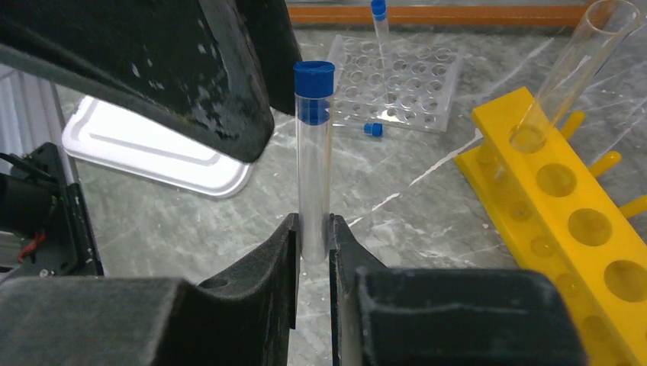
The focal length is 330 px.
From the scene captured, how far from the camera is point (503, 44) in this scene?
34.0cm

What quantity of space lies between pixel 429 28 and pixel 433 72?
0.198 feet

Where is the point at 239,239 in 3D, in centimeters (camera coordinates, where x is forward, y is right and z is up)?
(34.1, -9.2, -5.9)

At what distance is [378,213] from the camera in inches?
12.38

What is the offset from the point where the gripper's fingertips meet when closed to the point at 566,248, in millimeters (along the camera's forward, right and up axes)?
(39, 142, -20)

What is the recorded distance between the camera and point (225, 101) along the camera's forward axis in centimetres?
7.1

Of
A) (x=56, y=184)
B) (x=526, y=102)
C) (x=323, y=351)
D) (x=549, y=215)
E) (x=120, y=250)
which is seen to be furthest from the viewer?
(x=56, y=184)

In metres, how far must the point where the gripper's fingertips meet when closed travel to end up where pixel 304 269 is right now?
0.18

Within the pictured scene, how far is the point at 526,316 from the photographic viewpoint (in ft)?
0.10

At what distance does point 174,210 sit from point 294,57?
31.5 cm

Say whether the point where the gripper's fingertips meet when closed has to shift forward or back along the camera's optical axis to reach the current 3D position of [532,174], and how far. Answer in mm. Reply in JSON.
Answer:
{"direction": "forward", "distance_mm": 57}

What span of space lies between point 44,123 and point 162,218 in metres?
0.28

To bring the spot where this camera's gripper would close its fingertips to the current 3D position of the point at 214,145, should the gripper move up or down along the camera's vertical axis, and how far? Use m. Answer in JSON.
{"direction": "up", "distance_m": 0.027}

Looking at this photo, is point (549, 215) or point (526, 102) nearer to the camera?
point (549, 215)

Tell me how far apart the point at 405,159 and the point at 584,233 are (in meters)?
0.16

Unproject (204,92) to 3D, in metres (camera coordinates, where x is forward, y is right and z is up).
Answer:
(0.070, -0.027, 0.019)

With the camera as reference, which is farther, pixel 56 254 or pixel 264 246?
pixel 56 254

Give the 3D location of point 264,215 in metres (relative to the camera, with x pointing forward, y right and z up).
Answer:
(0.343, -0.067, -0.035)

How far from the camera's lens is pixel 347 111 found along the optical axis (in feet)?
1.18

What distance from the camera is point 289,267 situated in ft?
0.31

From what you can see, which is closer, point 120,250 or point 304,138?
point 304,138

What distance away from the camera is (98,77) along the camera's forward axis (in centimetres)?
6.6

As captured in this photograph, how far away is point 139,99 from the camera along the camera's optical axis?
6.9cm

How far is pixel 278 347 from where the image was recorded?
78 millimetres

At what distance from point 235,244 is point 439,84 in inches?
10.55

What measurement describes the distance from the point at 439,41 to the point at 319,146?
12.21 inches

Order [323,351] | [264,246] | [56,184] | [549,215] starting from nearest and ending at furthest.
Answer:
[264,246]
[549,215]
[323,351]
[56,184]
